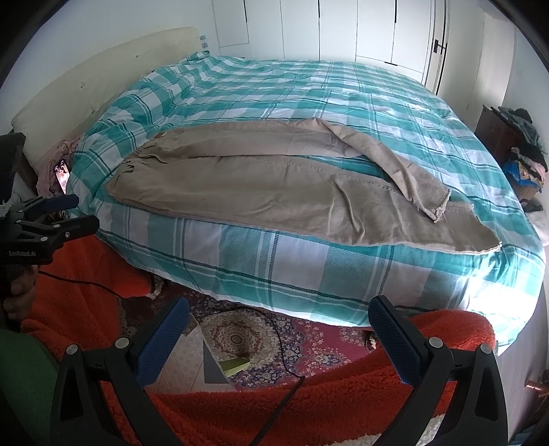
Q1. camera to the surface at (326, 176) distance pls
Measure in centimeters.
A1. 41.1 centimeters.

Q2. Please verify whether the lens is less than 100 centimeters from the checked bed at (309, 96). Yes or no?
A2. Yes.

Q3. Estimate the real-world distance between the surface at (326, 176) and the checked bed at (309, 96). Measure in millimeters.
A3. 519 millimeters.

